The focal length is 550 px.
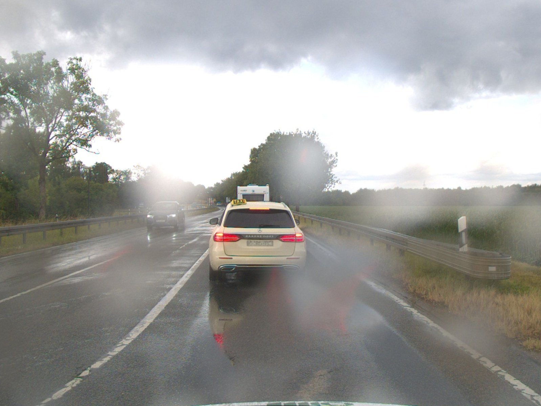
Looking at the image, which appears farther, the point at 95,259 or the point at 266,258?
the point at 95,259

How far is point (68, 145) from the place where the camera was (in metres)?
37.6

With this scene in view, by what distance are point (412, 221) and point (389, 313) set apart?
31216 millimetres

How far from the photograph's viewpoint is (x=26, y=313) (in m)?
7.58

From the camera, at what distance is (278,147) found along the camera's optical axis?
73652 mm

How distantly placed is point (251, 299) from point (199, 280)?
7.69 feet

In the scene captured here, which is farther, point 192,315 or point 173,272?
point 173,272

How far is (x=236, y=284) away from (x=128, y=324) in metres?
2.79

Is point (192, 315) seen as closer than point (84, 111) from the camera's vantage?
Yes

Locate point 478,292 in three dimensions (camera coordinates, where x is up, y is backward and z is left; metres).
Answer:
(-1.28, -8.14, -3.13)

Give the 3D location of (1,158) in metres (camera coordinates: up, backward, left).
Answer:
(3.86, -50.78, 24.75)

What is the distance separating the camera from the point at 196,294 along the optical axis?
29.8ft

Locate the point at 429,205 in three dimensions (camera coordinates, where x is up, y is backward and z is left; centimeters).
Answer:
(-18, -4123, -1212)

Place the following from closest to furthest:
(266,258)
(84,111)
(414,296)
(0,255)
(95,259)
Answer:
(414,296), (266,258), (95,259), (0,255), (84,111)

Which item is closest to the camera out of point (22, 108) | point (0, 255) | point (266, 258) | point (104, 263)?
point (266, 258)

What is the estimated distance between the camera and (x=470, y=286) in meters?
8.65

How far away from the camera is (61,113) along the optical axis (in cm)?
3713

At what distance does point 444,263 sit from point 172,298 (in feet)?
15.9

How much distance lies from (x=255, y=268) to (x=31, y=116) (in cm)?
2765

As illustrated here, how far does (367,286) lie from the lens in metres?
9.96

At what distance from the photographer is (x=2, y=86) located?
32.1 metres

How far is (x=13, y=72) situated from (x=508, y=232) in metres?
28.3

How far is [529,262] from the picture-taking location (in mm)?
19392
